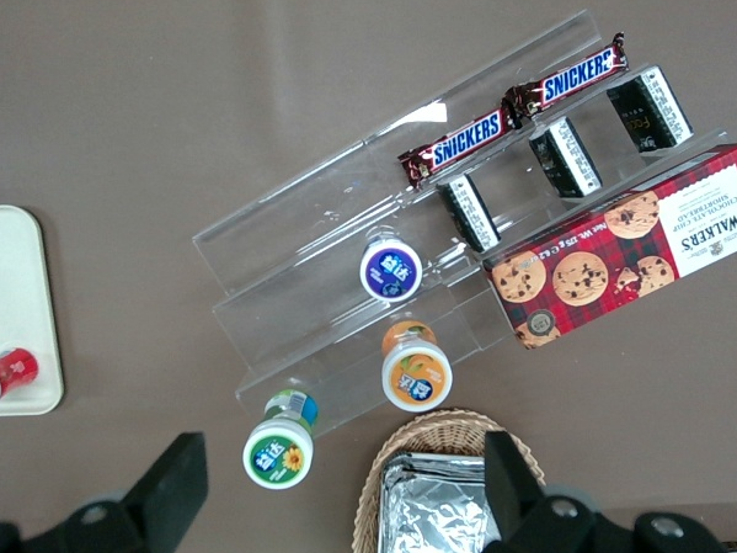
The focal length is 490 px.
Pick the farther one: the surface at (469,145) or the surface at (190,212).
surface at (190,212)
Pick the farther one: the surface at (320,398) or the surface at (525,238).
surface at (320,398)
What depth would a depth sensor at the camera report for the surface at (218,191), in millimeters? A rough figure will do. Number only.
575
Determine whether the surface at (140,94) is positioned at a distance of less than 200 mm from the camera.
no
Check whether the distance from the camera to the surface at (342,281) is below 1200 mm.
yes
